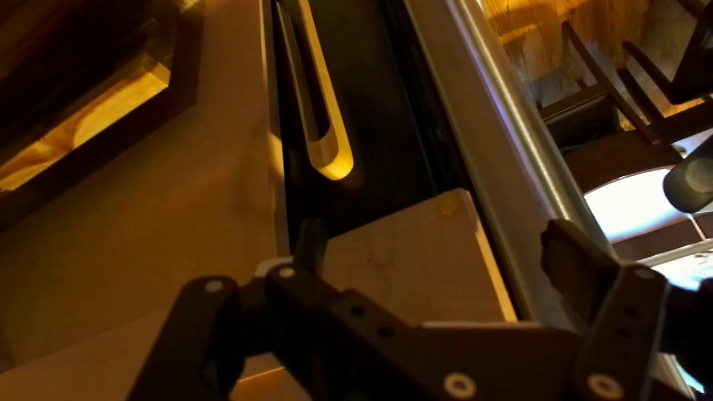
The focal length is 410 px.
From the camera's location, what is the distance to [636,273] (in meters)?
0.116

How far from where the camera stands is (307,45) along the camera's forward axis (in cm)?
36.3

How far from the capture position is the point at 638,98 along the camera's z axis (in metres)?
2.048

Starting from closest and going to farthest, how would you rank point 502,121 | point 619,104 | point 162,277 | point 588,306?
point 588,306, point 502,121, point 162,277, point 619,104

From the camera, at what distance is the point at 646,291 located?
0.344ft

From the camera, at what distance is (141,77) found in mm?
322

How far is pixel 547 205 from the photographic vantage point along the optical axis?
22.1 cm

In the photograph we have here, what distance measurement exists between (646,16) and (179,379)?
2694 millimetres

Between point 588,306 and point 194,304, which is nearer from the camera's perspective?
point 194,304

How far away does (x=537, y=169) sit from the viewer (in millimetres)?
233

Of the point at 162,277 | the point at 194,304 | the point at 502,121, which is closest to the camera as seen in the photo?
the point at 194,304

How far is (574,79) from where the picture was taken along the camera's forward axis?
90.67 inches

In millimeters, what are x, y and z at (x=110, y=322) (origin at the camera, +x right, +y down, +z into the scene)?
(-202, 98, 332)

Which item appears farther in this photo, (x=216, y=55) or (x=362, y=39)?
(x=216, y=55)

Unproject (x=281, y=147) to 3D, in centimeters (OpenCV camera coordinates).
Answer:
(-6.2, -4.3, 32.5)

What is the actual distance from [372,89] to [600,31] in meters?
2.336

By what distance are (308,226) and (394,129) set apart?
159 mm

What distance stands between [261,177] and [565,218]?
205 mm

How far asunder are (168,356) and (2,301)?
1.652 feet

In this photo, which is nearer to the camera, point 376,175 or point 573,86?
point 376,175

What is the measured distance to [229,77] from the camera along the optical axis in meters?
0.386

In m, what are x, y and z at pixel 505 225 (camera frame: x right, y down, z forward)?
(0.081, 0.013, 0.226)

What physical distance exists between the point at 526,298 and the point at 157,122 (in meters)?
0.387
